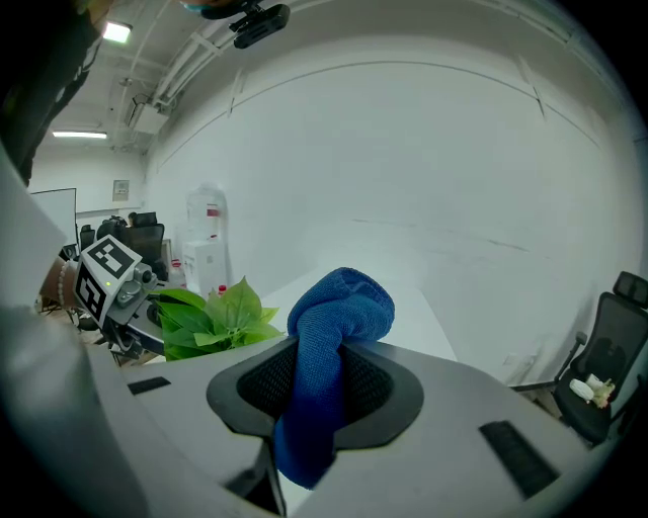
[request] What's the z-distance of the blue cloth seen at (339, 314) from the camera?
[reply] 0.093 m
[request] Can you tell how much farther the camera is from the surface at (235, 236) than from the surface at (351, 134)?
[reply] 0.461 m
[request] Of the surface at (420, 150) and the surface at (282, 272), which is a longer way from the camera?
[reply] The surface at (282, 272)
[request] What is the distance between the camera and the surface at (360, 179)?
[reply] 0.740 m
[request] Let me know the depth of the surface at (273, 200).
[reply] 0.961 m
[request] Could you estimate how far the surface at (360, 171) is from the camera?
[reply] 0.731 m
[request] I want to know how far the blue cloth seen at (339, 314) is from the surface at (360, 179).
[reply] 0.810 m
